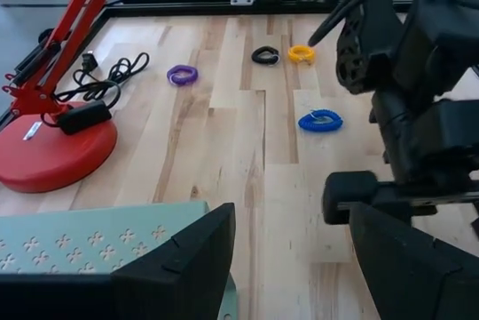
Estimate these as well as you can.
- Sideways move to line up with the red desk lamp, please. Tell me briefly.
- I'd say 283 millimetres left.
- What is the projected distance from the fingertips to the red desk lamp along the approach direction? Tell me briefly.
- 250 millimetres along the approach axis.
